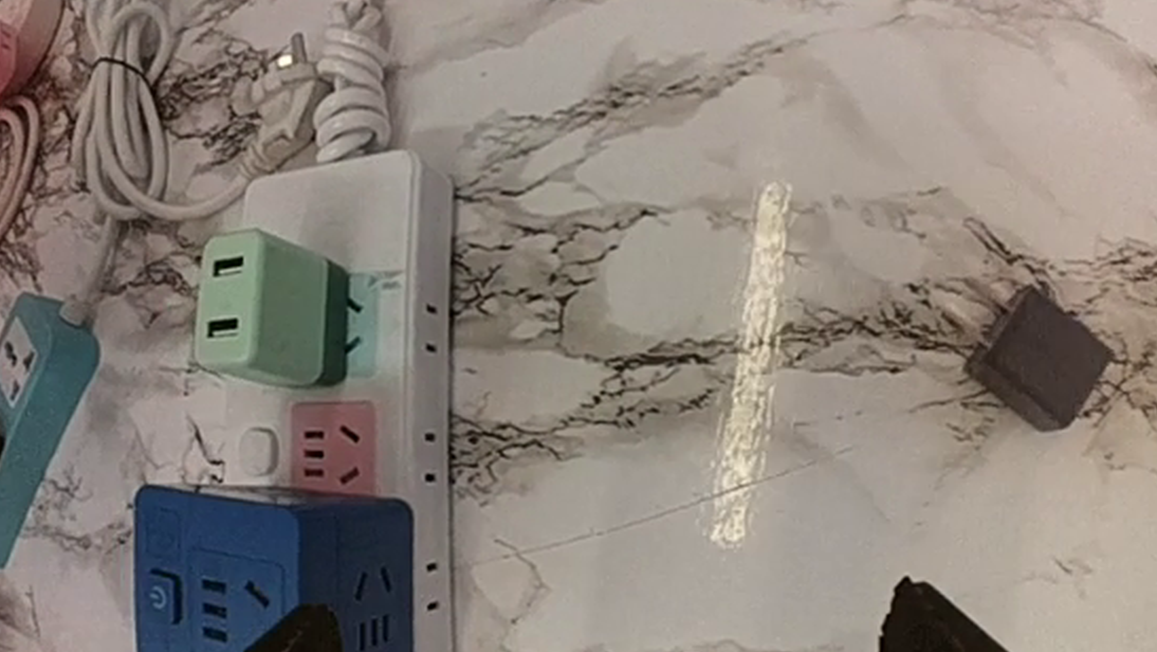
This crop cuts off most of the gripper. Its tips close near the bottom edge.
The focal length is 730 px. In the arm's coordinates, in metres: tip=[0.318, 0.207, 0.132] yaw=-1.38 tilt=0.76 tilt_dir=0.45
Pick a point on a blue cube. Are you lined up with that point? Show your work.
Blue cube: pixel (267, 589)
Where the gripper would land if lowered vertically: (703, 554)
Offset right in the image ≈ -0.092 m
Offset up in the image ≈ -0.005 m
Image right, in the arm's axes = (cos(yaw), sin(yaw)) = (cos(-1.38), sin(-1.38)) = (0.190, -0.982)
Image up, in the arm's axes = (-sin(yaw), cos(yaw)) = (0.982, 0.190)
Move = offset right · image right + offset up · image up = -0.092 · (0.190, -0.982) + (-0.005) · (0.982, 0.190) = (-0.022, 0.089) m
Goal = tip + move = (0.318, 0.207) + (-0.022, 0.089) = (0.296, 0.296) m
Length of the move = √((-0.022)² + 0.089²) = 0.092 m
Lined up (within 0.02 m)? 0.092 ≥ 0.02, so no
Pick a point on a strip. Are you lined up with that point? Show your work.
Strip: pixel (421, 409)
Where the gripper would land if lowered vertically: (703, 554)
Offset right in the image ≈ -0.085 m
Offset up in the image ≈ 0.046 m
Image right, in the arm's axes = (cos(yaw), sin(yaw)) = (cos(-1.38), sin(-1.38)) = (0.190, -0.982)
Image up, in the arm's axes = (-sin(yaw), cos(yaw)) = (0.982, 0.190)
Move = offset right · image right + offset up · image up = -0.085 · (0.190, -0.982) + 0.046 · (0.982, 0.190) = (0.029, 0.092) m
Goal = tip + move = (0.318, 0.207) + (0.029, 0.092) = (0.347, 0.299) m
Length of the move = √(0.029² + 0.092²) = 0.096 m
Lined up (within 0.02 m)? 0.096 ≥ 0.02, so no
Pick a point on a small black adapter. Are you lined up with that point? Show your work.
Small black adapter: pixel (1041, 356)
Where the gripper would land if lowered vertically: (703, 554)
Offset right in the image ≈ 0.101 m
Offset up in the image ≈ 0.050 m
Image right, in the arm's axes = (cos(yaw), sin(yaw)) = (cos(-1.38), sin(-1.38)) = (0.190, -0.982)
Image up, in the arm's axes = (-sin(yaw), cos(yaw)) = (0.982, 0.190)
Move = offset right · image right + offset up · image up = 0.101 · (0.190, -0.982) + 0.050 · (0.982, 0.190) = (0.068, -0.090) m
Goal = tip + move = (0.318, 0.207) + (0.068, -0.090) = (0.386, 0.117) m
Length of the move = √(0.068² + (-0.090)²) = 0.113 m
Lined up (within 0.02 m)? 0.113 ≥ 0.02, so no
